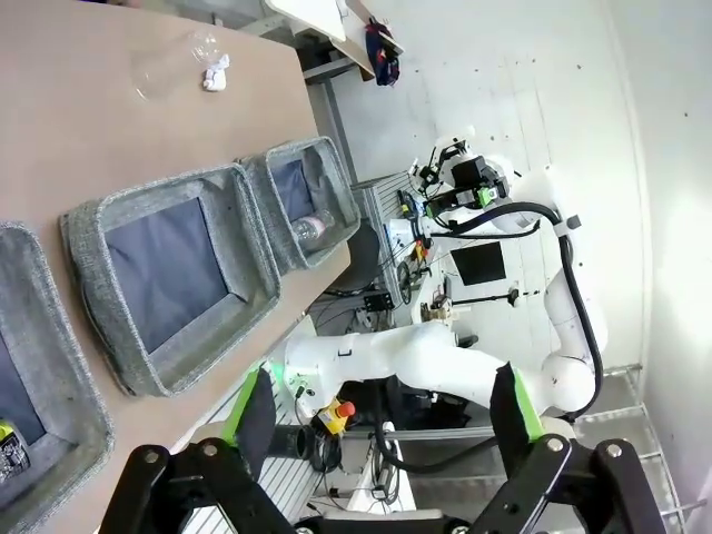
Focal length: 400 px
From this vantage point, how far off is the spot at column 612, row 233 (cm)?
304.3 cm.

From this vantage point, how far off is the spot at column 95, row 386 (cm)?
28.6 cm.

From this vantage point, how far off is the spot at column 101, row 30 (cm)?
38.8 cm.

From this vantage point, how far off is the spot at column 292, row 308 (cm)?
78.1 cm.

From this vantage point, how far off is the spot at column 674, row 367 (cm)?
250.8 cm.

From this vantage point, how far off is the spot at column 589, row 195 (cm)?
302.0 cm.

